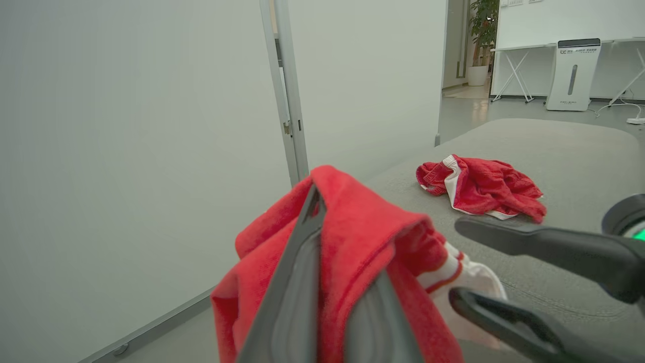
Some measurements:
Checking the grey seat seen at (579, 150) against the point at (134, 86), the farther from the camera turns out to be the grey seat seen at (579, 150).
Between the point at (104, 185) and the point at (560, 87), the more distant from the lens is the point at (560, 87).
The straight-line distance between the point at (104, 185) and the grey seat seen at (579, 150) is one hundred twenty centimetres.
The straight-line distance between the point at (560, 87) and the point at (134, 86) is three hundred thirty-eight centimetres.
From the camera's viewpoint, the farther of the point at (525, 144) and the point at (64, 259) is the point at (525, 144).
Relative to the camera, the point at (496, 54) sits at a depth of three hundred ten centimetres.
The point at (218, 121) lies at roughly sixty-three centimetres from the camera.
